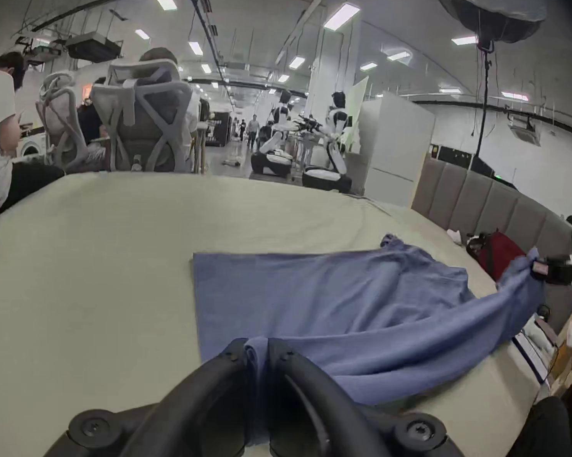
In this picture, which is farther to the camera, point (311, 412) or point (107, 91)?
point (107, 91)

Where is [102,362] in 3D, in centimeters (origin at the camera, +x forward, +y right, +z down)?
(14.4, -19.0, 13.9)

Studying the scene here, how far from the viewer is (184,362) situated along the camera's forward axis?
18.4 centimetres

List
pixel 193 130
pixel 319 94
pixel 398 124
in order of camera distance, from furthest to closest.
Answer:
pixel 319 94 → pixel 398 124 → pixel 193 130

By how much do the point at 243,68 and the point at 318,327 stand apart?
8.38 meters

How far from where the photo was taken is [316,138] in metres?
3.47

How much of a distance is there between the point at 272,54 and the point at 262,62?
1.554 feet

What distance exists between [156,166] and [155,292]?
99.2cm

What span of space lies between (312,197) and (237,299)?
27.94 inches

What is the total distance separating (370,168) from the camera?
3101mm

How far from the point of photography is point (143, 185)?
27.29 inches

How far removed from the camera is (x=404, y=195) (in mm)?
3265

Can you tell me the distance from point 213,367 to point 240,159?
15.640 feet

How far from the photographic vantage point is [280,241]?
484 millimetres

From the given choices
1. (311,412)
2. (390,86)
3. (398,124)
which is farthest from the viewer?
(390,86)

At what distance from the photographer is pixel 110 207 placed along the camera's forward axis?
18.69 inches

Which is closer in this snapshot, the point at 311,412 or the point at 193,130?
the point at 311,412

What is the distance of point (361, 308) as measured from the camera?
31.5 centimetres

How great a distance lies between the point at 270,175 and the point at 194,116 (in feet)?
9.15

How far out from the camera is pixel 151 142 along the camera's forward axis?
0.90 meters

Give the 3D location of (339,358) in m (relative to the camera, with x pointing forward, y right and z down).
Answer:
(0.197, 0.060, 0.132)

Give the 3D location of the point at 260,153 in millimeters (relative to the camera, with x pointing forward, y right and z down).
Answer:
(3629, -410, -1293)

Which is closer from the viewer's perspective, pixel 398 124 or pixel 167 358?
pixel 167 358
